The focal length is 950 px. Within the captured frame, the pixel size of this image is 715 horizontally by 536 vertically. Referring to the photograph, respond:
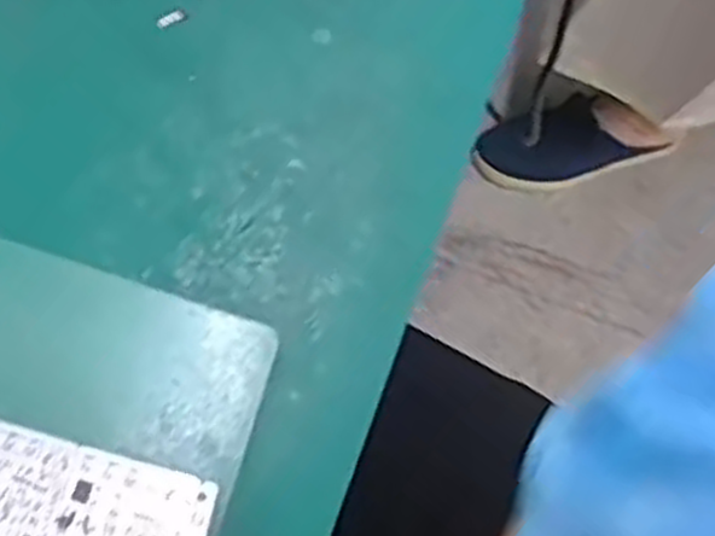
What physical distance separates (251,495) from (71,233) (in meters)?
0.117

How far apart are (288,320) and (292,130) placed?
0.075 m

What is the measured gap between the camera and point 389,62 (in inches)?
15.15

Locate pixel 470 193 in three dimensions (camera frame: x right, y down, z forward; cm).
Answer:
(12.1, -8.8, 117.6)

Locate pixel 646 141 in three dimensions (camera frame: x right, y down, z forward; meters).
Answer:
(0.307, -0.143, 1.159)

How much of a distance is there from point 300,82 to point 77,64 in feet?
0.292

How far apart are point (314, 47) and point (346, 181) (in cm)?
5.8

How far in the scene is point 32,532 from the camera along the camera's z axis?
0.963ft

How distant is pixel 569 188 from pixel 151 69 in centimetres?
85.9

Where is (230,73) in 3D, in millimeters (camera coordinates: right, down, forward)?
(-52, -78, 375)

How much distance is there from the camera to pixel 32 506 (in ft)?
0.971

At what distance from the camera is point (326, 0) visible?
0.391 metres

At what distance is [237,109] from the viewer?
371 mm

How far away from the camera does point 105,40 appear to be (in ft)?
1.214

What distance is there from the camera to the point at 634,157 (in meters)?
1.164

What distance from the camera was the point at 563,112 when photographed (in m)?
1.158

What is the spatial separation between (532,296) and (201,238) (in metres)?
0.831

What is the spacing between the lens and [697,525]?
0.246m
